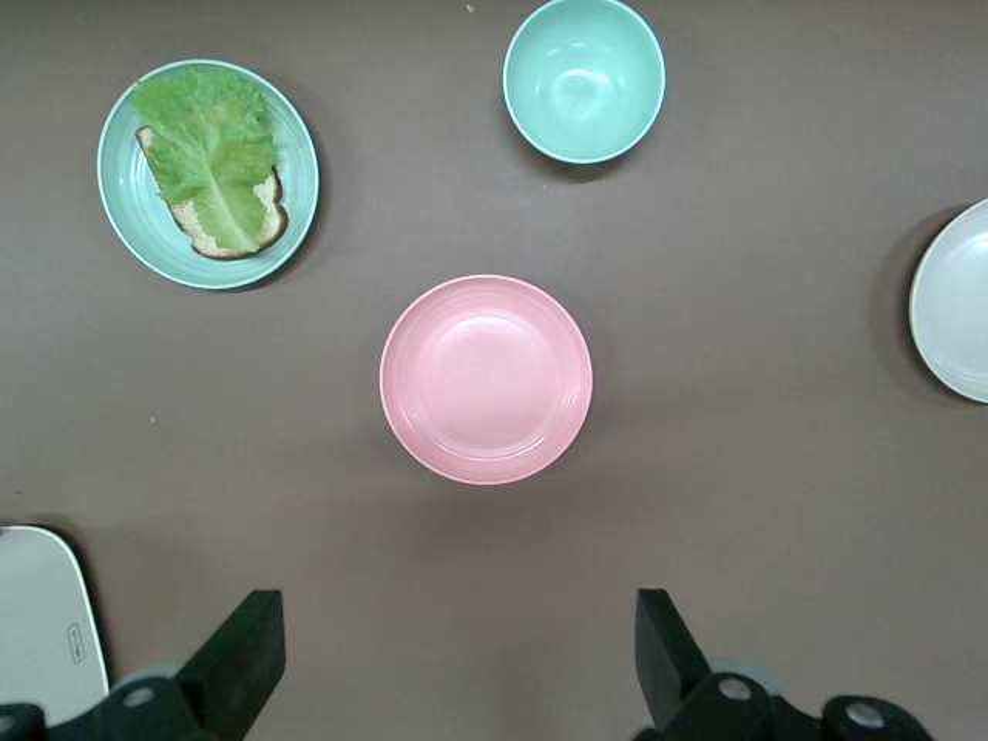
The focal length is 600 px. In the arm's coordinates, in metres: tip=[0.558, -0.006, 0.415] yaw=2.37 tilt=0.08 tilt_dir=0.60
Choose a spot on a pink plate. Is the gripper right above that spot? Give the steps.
Pink plate: at (485, 363)
Going straight down, the gripper lands at: (495, 370)
Offset right in the image ≈ -0.010 m
Offset up in the image ≈ 0.007 m
Image right, in the arm's axes = (cos(yaw), sin(yaw)) = (cos(2.37), sin(2.37)) = (-0.717, 0.697)
Image up, in the arm's axes = (-sin(yaw), cos(yaw)) = (-0.697, -0.717)
Move = offset right · image right + offset up · image up = -0.010 · (-0.717, 0.697) + 0.007 · (-0.697, -0.717) = (0.002, -0.012) m
Goal = tip + move = (0.558, -0.006) + (0.002, -0.012) = (0.560, -0.018) m
Distance to move = √(0.002² + (-0.012)²) = 0.012 m
Lined up (within 0.02 m)? 0.012 < 0.02, so yes
